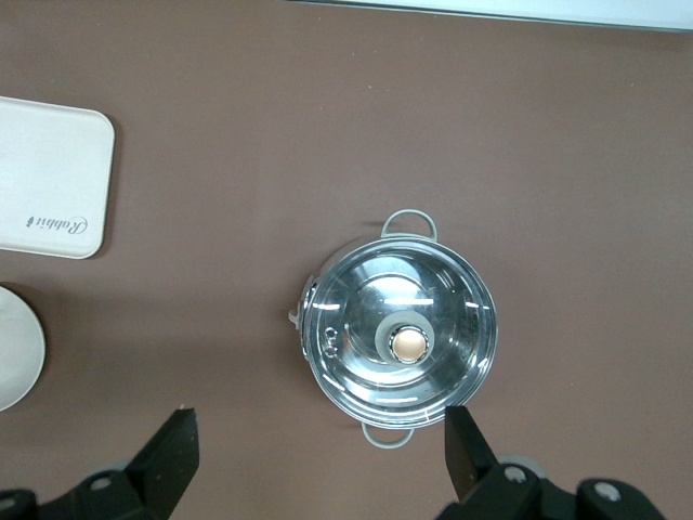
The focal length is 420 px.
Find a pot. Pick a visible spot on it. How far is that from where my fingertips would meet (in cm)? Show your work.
Where the fingertips would meet: at (321, 414), depth ≈ 16.4 cm
Pot: at (400, 337), depth ≈ 48.9 cm
Ahead = object depth - fingertip depth = 48.9 - 16.4 = 32.5 cm
Right of the fingertips ≈ 7.0 cm
Down from the fingertips ≈ 2.9 cm
Total distance = sqrt(ahead^2 + right^2 + down^2) = sqrt(32.5^2 + 7.0^2 + 2.9^2) = 33.4 cm
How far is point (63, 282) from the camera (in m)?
0.627
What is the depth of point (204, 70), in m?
0.622
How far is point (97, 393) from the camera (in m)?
0.638
